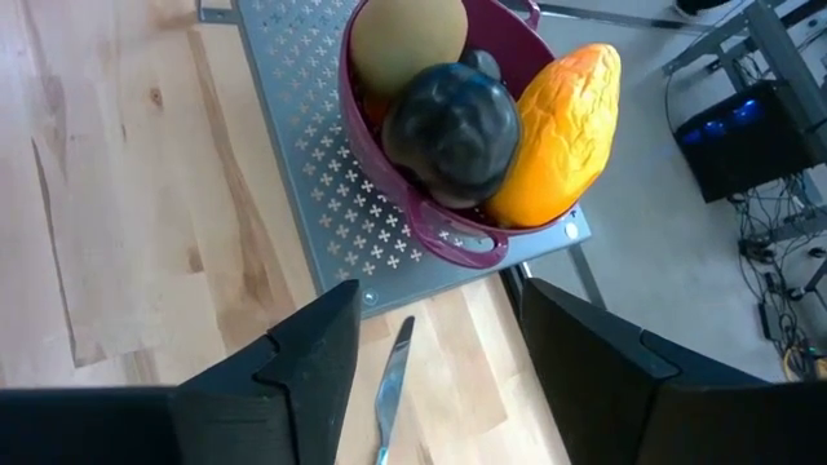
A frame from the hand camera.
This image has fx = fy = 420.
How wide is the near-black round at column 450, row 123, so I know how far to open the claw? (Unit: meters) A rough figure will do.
0.05 m

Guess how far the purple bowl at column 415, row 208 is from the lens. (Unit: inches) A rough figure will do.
7 in

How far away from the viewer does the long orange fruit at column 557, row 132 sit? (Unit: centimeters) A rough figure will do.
19 cm

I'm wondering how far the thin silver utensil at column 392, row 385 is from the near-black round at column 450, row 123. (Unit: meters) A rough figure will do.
0.27 m

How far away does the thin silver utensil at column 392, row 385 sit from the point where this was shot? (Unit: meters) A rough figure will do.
0.36 m

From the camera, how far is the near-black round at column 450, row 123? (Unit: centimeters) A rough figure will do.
15 cm

